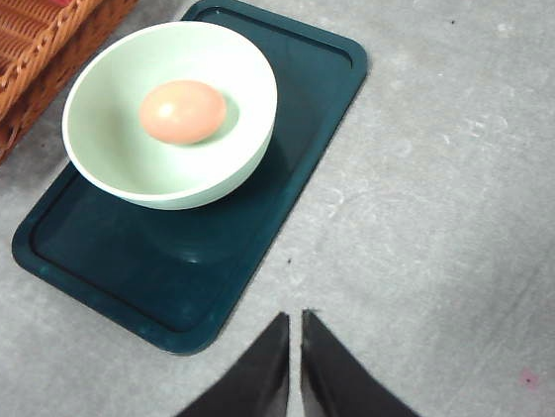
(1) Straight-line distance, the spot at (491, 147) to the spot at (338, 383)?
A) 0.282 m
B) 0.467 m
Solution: A
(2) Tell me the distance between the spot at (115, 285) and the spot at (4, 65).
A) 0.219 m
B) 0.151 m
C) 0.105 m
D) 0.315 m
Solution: A
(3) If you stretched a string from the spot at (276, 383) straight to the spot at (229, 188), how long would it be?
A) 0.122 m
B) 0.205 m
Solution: B
